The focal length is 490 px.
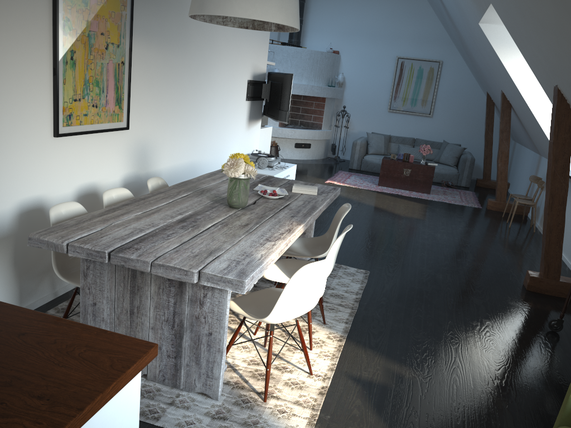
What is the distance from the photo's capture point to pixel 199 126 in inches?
204

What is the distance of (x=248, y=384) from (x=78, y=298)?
1486mm

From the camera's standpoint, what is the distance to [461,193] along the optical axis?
29.9 feet

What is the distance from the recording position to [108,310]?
2637 mm

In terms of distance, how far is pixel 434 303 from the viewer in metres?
4.11

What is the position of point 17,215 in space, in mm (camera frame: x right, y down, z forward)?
(-1625, 12, 3000)

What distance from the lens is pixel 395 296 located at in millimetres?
4154

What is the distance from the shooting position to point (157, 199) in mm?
3294

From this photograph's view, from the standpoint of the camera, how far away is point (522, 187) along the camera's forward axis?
28.5 feet

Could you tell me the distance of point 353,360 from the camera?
3.11m

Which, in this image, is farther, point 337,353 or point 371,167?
point 371,167

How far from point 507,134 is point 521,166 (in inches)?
67.1

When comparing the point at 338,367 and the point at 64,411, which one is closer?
the point at 64,411

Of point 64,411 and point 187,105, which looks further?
point 187,105

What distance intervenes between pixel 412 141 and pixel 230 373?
339 inches

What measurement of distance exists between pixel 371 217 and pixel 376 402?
408cm

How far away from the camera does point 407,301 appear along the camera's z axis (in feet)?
13.4

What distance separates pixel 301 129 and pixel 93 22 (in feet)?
24.6

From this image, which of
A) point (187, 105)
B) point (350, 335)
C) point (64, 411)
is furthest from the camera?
point (187, 105)

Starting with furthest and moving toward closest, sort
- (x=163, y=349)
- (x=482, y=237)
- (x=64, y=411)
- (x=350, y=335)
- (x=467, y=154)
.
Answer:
(x=467, y=154) → (x=482, y=237) → (x=350, y=335) → (x=163, y=349) → (x=64, y=411)

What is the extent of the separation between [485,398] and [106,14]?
136 inches

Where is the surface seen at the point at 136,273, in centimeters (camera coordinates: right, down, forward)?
(-76, 30, 253)

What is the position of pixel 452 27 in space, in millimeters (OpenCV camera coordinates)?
(3014, -3377, 8926)
